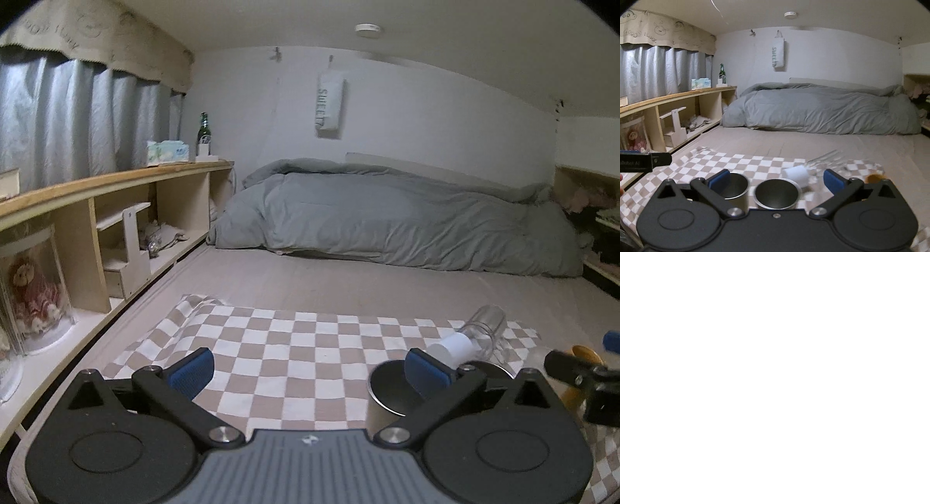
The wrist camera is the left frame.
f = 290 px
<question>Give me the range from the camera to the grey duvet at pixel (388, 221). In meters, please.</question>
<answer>1.086 metres</answer>
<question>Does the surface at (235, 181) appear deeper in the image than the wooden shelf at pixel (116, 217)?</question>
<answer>Yes</answer>
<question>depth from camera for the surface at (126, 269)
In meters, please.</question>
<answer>0.571 metres</answer>
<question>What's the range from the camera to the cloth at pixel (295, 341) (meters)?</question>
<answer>0.474 metres</answer>
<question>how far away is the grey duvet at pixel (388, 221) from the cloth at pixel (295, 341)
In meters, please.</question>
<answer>0.773 metres</answer>
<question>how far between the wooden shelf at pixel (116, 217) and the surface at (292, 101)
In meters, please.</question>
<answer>1.070 metres</answer>
